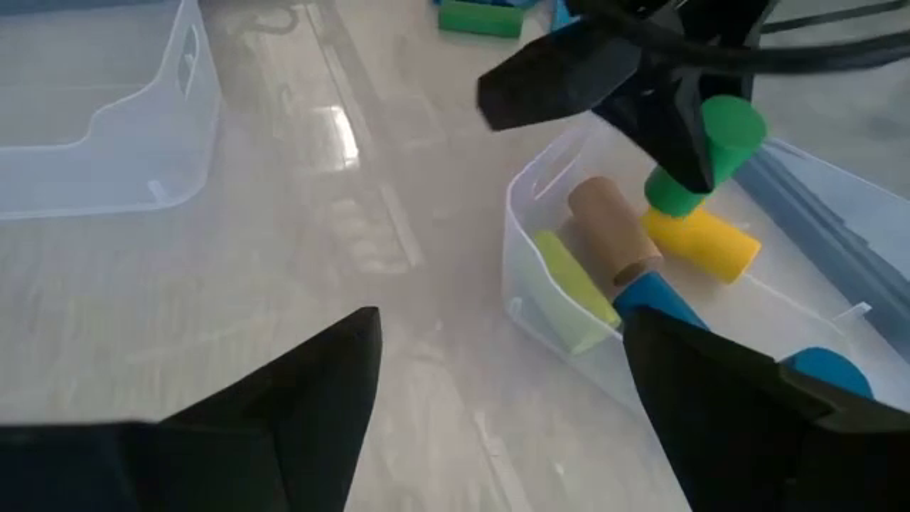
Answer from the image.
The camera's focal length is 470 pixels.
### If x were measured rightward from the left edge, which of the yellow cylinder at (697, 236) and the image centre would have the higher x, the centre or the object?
the object

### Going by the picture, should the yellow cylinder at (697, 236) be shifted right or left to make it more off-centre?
right

